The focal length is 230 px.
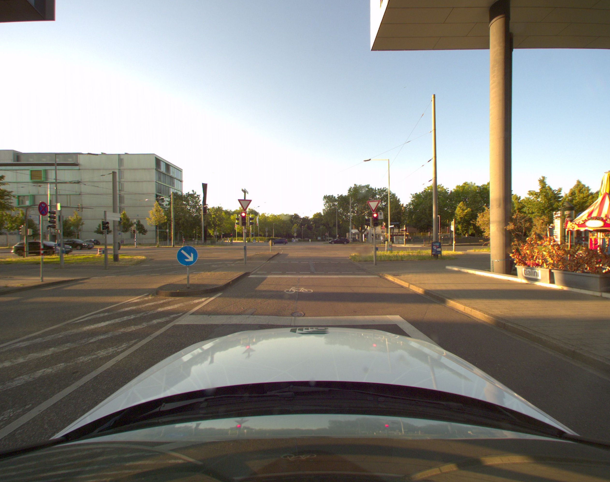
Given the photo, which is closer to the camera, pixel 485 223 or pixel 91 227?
pixel 485 223

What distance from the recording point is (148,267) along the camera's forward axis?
1440 centimetres

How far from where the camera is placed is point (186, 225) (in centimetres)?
6191

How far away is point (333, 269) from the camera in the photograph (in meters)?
12.4

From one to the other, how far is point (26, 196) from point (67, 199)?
11260 millimetres

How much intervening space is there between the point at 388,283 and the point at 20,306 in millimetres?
10555

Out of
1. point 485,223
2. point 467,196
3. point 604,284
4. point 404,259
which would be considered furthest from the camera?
point 467,196

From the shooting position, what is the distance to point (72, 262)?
1642cm

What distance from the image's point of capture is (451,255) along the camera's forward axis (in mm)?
17495

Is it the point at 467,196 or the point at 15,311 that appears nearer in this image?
the point at 15,311

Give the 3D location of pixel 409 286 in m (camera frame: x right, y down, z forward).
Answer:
(3.41, 1.45, 7.61)

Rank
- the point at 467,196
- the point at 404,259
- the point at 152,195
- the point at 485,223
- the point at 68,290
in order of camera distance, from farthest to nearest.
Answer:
the point at 152,195 → the point at 467,196 → the point at 404,259 → the point at 485,223 → the point at 68,290

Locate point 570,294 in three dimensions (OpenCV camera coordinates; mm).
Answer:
(6519, 1289, 5728)

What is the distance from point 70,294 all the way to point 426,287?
434 inches

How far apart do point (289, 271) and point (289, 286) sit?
359cm

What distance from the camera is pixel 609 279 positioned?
537cm

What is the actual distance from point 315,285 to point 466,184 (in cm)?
7633

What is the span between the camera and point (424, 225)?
6209cm

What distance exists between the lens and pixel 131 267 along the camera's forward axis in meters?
15.4

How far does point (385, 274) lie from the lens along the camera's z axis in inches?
391

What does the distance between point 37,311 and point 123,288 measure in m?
2.37

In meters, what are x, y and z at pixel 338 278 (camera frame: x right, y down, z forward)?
(1.37, 1.48, 9.51)

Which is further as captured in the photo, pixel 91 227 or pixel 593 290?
pixel 91 227
